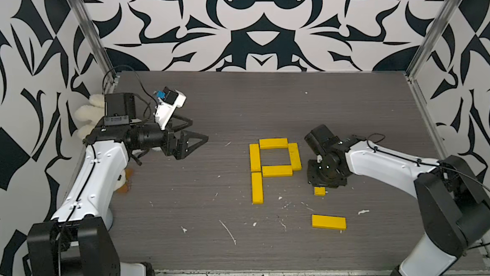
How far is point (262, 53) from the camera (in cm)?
120.2
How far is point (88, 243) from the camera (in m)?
0.416
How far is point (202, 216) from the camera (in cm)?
89.4
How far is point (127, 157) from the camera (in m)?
0.603
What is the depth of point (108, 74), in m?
1.245
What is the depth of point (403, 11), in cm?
107.7
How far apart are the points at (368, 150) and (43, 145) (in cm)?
84.2
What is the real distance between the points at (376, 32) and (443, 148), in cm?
46.0
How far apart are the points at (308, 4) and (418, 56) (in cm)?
48.1
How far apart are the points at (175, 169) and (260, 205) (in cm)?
28.1
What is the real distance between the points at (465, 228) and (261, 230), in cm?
51.4
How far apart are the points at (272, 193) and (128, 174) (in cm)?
43.3
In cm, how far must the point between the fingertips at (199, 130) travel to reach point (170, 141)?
10.1
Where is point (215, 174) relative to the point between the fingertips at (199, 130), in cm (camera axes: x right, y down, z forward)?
2.3, 14.5, 16.5
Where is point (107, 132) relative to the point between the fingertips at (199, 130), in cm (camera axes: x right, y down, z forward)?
-14.6, -1.1, -18.9
